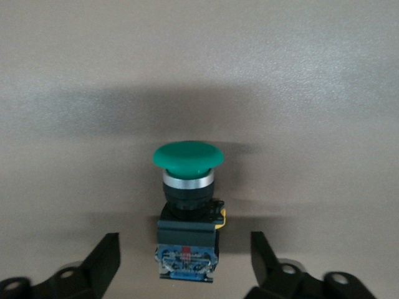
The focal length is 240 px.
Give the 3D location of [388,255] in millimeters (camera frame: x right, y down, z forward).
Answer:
(120, 67, 153)

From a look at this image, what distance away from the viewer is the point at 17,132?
164 mm

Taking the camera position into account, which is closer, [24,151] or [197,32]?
[197,32]

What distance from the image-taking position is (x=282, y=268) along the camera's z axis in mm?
107

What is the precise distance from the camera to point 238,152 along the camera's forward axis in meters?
0.15

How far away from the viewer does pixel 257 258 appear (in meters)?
0.13

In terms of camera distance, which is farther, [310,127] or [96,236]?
[96,236]

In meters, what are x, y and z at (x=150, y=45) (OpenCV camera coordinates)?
(-0.029, -0.061, 0.140)

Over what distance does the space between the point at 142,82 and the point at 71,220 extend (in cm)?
11.4

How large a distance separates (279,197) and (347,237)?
51mm

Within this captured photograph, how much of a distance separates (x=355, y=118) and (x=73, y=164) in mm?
180

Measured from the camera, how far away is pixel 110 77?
5.80 inches

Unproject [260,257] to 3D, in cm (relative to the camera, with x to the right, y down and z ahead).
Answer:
(3.1, 5.4, 12.2)

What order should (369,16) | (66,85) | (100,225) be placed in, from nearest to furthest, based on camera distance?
1. (369,16)
2. (66,85)
3. (100,225)

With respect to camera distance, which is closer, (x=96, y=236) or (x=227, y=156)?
(x=227, y=156)

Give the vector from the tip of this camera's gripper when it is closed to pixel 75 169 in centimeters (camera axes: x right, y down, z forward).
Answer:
(-7.6, -4.7, 0.1)

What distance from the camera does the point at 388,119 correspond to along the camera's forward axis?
0.441 feet

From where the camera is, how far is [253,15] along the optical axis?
0.427 feet

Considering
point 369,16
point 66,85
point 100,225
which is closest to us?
point 369,16

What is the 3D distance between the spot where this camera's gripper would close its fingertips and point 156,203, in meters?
0.03

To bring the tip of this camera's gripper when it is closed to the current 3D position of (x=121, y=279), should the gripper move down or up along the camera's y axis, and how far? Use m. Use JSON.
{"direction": "down", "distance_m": 0.039}

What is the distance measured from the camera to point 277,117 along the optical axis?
0.14m

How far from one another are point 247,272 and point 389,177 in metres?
0.11

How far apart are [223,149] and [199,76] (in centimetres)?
4.6

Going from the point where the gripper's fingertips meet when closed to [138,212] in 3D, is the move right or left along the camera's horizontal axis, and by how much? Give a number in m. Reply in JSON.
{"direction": "left", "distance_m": 0.033}

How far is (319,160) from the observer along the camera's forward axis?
0.14 m

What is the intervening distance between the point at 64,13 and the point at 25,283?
0.14 m
